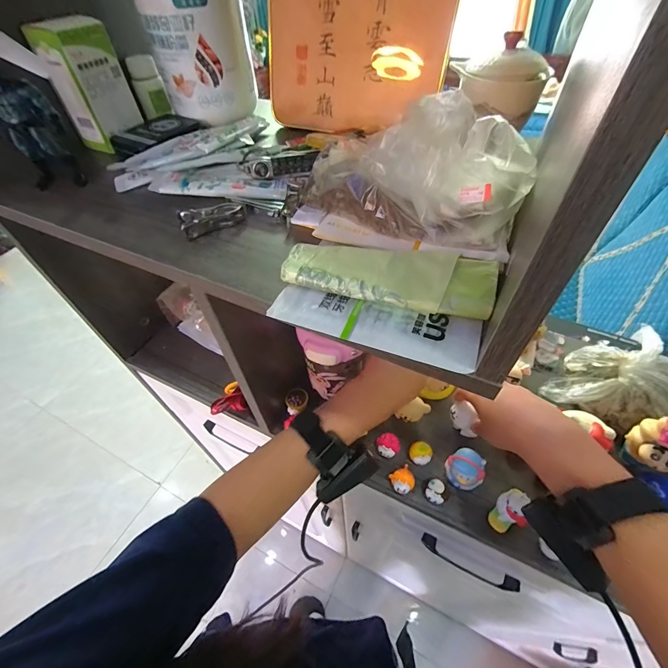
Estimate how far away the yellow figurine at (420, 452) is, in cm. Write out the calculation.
Endpoints: (420, 440), (420, 466)
Real size: about 3.2 cm
Size in pixels = 466 - 440 = 26 px
Focal length: about 340 px
Depth = focal length * real size / size in pixels = 340 * 3.2 / 26 = 41.8 cm
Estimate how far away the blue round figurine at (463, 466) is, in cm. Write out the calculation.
Endpoints: (465, 447), (465, 491)
Real size: about 5.2 cm
Size in pixels = 491 - 447 = 44 px
Depth = focal length * real size / size in pixels = 340 * 5.2 / 44 = 40.2 cm
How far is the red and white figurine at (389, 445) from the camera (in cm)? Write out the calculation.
Endpoints: (387, 432), (387, 459)
Real size: about 3.4 cm
Size in pixels = 459 - 432 = 27 px
Depth = focal length * real size / size in pixels = 340 * 3.4 / 27 = 42.8 cm
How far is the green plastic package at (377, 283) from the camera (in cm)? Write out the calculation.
Endpoints: (280, 266), (496, 291)
Real size: about 14.4 cm
Size in pixels = sqrt((496 - 280)^2 + (291 - 266)^2) = 217 px
Depth = focal length * real size / size in pixels = 340 * 14.4 / 217 = 22.6 cm
